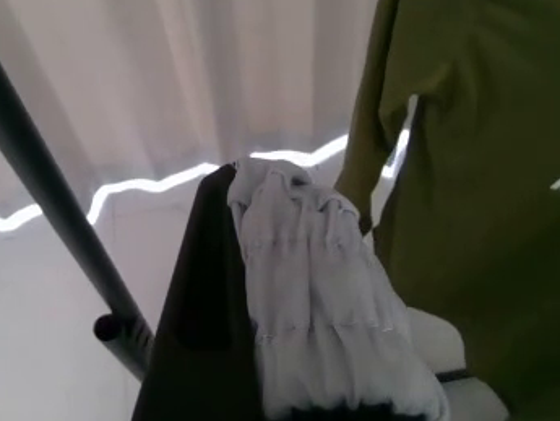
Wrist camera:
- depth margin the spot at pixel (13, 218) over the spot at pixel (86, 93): 23 cm
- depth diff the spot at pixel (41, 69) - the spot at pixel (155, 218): -35 cm
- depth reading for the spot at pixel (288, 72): 116 cm
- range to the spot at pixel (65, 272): 125 cm
